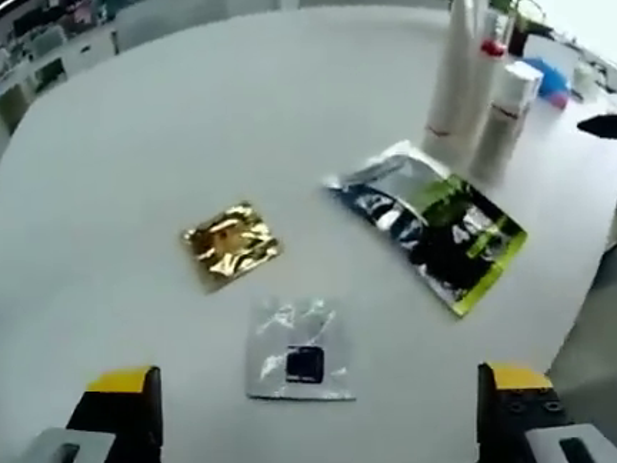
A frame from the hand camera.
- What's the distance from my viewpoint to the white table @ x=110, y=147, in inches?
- 12.7 inches
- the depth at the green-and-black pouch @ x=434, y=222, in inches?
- 9.1 inches
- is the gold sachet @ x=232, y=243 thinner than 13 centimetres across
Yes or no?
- yes
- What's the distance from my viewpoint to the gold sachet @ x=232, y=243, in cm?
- 22.4 centimetres
